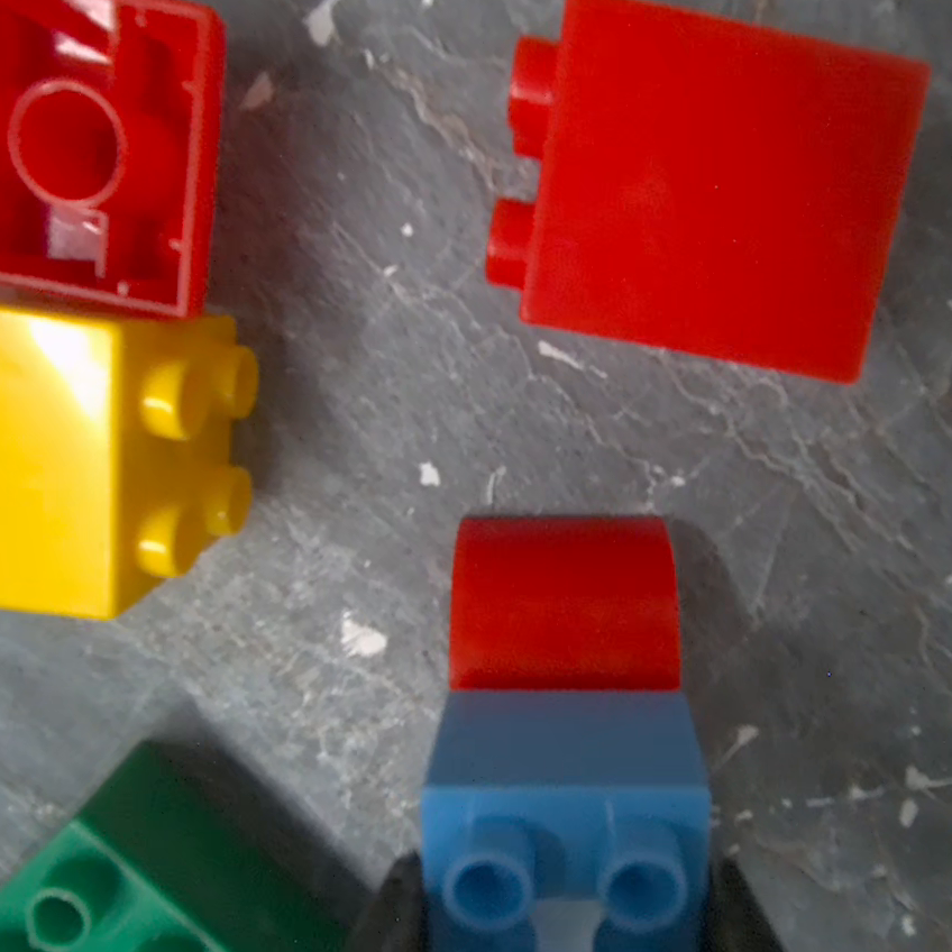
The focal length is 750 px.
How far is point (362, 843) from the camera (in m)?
0.13
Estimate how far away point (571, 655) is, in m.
0.10
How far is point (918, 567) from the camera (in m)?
0.12
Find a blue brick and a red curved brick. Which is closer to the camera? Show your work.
Blue brick: at (563, 793), depth ≈ 8.0 cm
Red curved brick: at (563, 603), depth ≈ 10.1 cm
Depths: 8.0 < 10.1
Answer: blue brick
